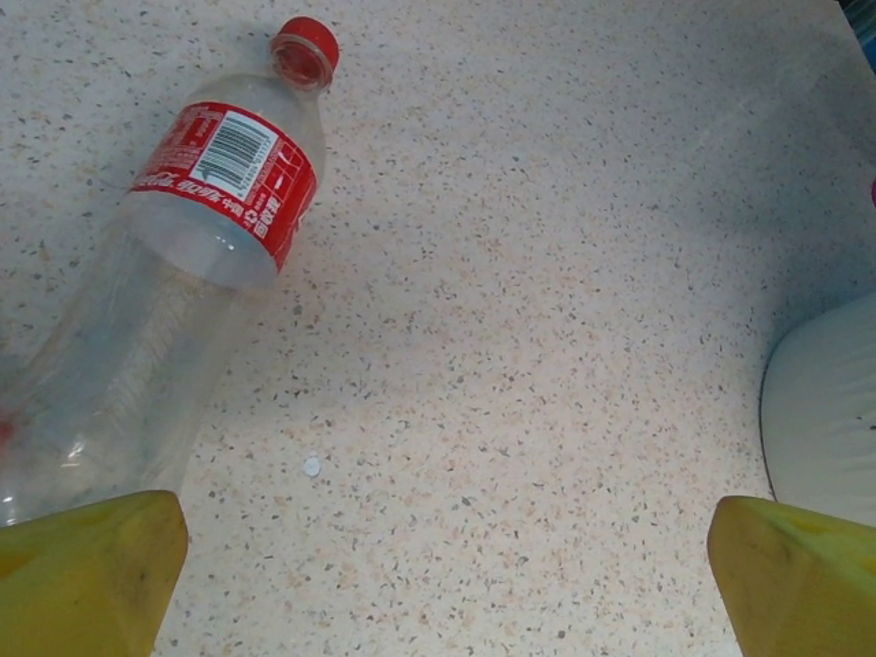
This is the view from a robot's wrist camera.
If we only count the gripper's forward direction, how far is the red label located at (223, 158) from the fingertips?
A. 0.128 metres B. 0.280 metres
A
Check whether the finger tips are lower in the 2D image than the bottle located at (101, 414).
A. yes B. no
A
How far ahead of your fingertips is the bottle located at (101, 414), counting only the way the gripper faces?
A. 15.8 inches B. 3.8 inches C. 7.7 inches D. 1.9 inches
B
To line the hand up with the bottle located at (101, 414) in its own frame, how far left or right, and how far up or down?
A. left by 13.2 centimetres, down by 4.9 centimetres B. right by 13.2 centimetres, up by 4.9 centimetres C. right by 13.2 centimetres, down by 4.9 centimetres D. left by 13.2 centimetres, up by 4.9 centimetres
A
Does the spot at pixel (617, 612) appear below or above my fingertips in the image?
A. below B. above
A
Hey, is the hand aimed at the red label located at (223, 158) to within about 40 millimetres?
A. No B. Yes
A
